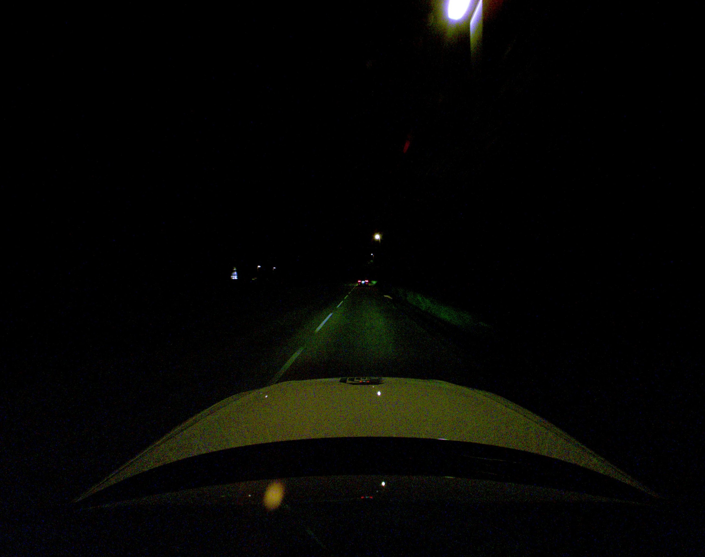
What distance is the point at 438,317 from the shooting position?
865 centimetres

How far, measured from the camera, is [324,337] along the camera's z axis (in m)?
7.00

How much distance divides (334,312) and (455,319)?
6390 mm

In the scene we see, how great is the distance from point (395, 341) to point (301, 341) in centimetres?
232

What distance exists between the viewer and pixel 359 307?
14054mm

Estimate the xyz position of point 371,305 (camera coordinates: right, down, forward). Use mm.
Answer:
(815, 1580, 14730)

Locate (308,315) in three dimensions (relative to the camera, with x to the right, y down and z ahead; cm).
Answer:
(-210, 163, 1137)

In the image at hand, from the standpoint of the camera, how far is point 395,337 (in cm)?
680

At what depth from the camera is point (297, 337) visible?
699 centimetres

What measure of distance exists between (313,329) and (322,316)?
8.96 feet

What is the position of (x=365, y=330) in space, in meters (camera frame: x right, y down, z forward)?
(0.25, 1.56, 7.76)

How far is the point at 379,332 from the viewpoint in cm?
740

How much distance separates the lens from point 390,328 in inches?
316

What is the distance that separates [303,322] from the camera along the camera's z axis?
949 cm

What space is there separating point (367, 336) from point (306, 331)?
1.93 meters

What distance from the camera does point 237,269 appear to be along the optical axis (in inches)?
556
